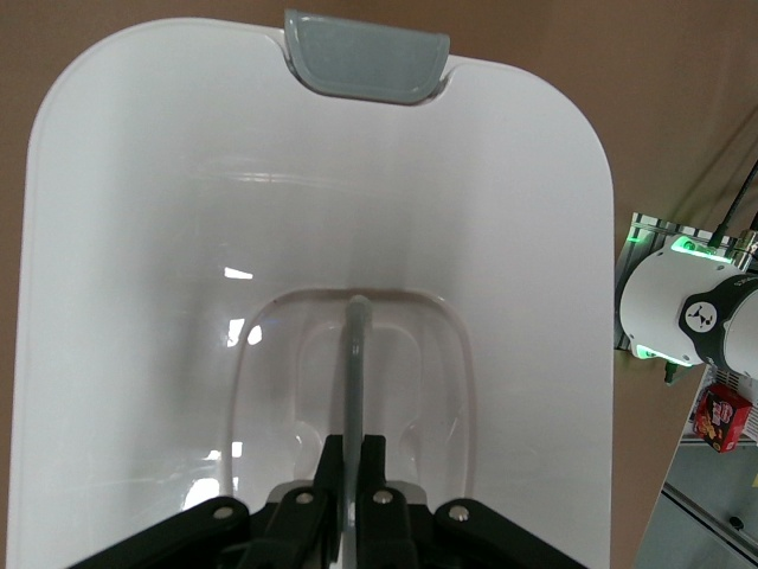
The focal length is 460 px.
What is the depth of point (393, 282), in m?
0.20
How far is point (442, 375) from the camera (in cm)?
20.0
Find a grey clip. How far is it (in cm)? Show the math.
Location: (344, 58)
Edge pixels: (289, 49), (441, 74)
Span in pixels = sqrt((441 - 289)**2 + (74 - 49)**2) = 154 px
Real span ~ 5.5 cm
Depth = focal length * real span / span in pixels = 460 * 5.5 / 154 = 16.4 cm
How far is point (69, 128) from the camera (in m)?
0.14
